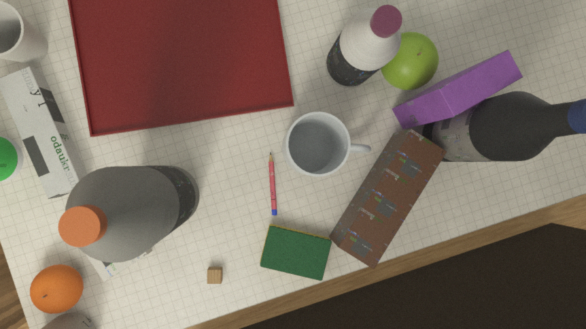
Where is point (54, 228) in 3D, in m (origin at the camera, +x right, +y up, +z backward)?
(-0.335, -0.091, -0.625)

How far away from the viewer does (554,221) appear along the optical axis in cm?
150.7

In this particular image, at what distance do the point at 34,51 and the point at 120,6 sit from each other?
0.129 metres

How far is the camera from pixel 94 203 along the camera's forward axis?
347 millimetres

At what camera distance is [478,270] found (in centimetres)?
129.3

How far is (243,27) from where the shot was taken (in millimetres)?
639

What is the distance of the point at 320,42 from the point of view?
65.0 centimetres

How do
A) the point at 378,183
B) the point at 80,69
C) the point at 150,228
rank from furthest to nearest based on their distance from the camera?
the point at 80,69, the point at 378,183, the point at 150,228

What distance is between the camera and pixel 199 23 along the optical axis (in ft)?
2.084

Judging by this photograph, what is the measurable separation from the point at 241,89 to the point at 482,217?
40.8 cm

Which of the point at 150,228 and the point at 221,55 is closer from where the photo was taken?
the point at 150,228

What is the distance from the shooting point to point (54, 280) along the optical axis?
572 millimetres

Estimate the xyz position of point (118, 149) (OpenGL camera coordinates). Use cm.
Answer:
(-24.8, 2.1, -63.1)

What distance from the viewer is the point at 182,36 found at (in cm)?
63.3

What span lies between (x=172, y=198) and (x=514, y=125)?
13.86 inches

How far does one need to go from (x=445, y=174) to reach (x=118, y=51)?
0.507m

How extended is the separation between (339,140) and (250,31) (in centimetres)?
20.5

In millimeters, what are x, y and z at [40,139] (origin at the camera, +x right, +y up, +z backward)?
(-334, 33, -587)

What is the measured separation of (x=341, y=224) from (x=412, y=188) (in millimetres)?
114

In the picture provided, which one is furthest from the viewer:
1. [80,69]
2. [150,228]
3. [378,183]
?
[80,69]

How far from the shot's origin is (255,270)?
644 mm

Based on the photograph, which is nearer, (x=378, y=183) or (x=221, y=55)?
(x=378, y=183)
